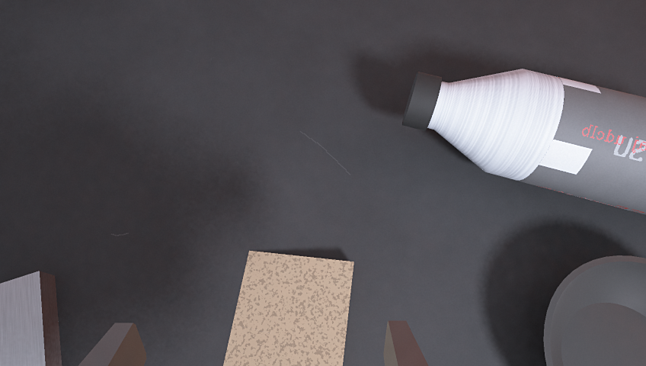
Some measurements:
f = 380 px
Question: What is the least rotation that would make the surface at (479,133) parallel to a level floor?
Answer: 64 deg.

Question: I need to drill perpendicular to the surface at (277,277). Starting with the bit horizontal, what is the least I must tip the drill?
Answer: 81 deg.

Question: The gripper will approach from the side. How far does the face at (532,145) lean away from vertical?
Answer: 37 deg.

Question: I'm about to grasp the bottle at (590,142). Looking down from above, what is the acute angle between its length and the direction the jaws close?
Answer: 17 deg.

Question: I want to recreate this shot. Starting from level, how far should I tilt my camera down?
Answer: 66 deg.

